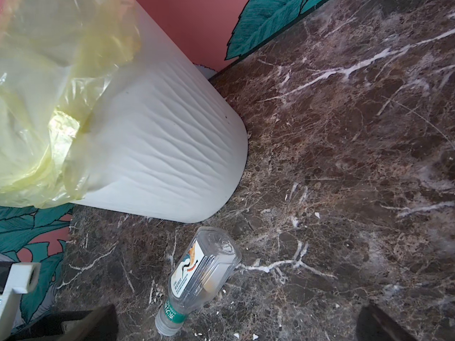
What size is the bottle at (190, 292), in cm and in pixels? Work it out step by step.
Real size: about 16.7 cm
Endpoints: (165, 336), (226, 232)
Size in the image = sqrt((226 - 165)^2 + (336 - 232)^2) = 121 px
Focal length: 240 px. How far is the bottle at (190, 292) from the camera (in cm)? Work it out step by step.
Depth = focal length * real size / size in the image = 240 * 16.7 / 121 = 33.1 cm
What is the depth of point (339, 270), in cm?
27.0
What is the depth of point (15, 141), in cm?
18.5
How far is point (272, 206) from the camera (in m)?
0.345
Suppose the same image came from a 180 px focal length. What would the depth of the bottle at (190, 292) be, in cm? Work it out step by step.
Depth = focal length * real size / size in the image = 180 * 16.7 / 121 = 24.8 cm
